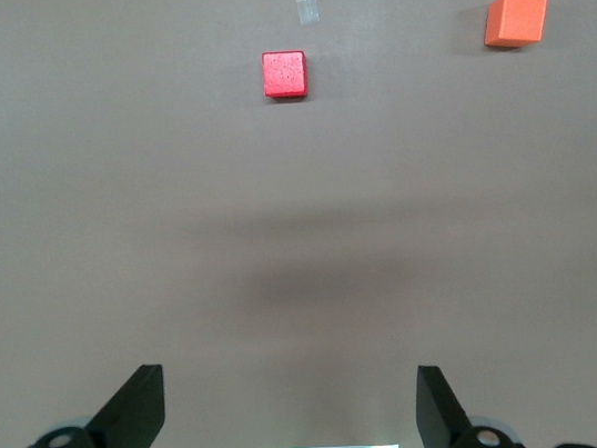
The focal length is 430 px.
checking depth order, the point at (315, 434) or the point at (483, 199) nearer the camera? the point at (483, 199)
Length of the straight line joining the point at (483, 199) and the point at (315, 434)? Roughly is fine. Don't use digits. forty-four centimetres
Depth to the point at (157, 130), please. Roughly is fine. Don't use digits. fifty-six centimetres
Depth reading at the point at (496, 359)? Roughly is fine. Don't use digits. sixty-three centimetres
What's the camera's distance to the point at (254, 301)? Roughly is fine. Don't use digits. sixty-two centimetres
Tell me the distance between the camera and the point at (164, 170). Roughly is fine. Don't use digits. fifty-eight centimetres
